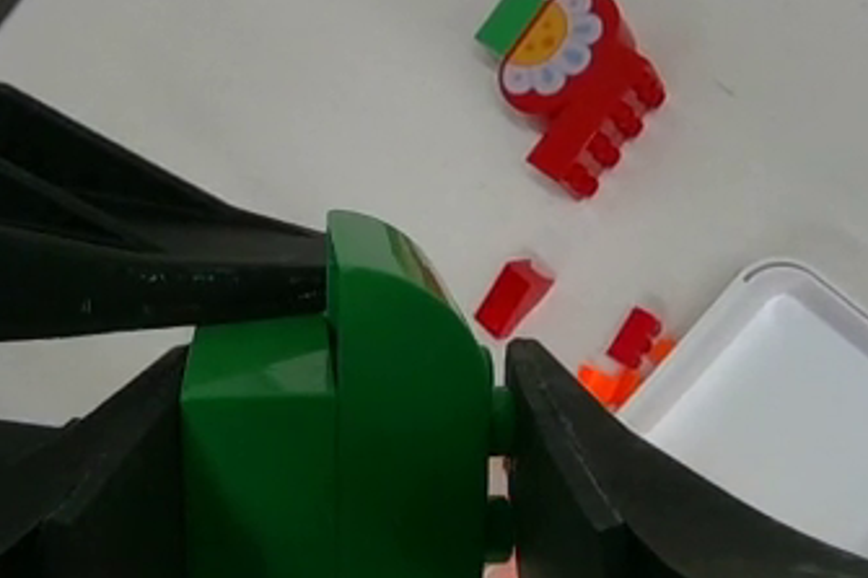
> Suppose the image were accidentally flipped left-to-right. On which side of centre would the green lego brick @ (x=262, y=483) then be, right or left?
right
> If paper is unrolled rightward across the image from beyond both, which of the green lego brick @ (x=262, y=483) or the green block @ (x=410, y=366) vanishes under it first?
the green lego brick
